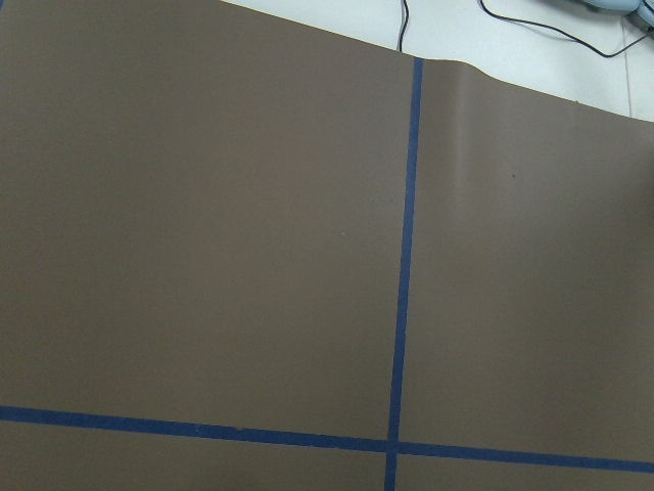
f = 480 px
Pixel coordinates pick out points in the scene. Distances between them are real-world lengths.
est. distance pixel (111, 190) to pixel (405, 462) ... 34.3 cm.
point-to-point distance pixel (33, 119)–pixel (93, 471) ... 28.8 cm.
estimated 3D distance, pixel (525, 401) to pixel (7, 103) ... 53.5 cm.
pixel (93, 471) or pixel (525, 401) in front ... Pixel (93, 471).
lens-to-pixel (426, 330) distance ... 44.7 cm.
